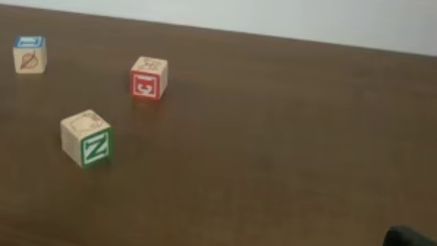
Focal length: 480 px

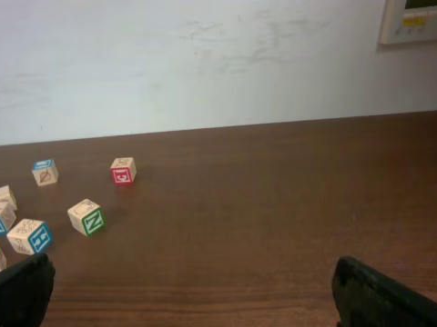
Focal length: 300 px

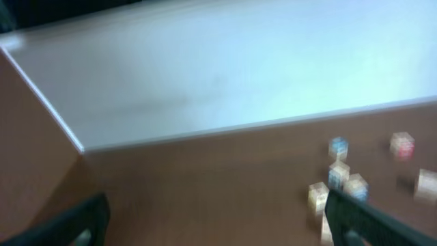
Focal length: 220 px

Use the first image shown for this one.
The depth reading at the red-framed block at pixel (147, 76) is 46 centimeters.
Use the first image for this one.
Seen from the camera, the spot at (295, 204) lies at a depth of 37 centimeters.
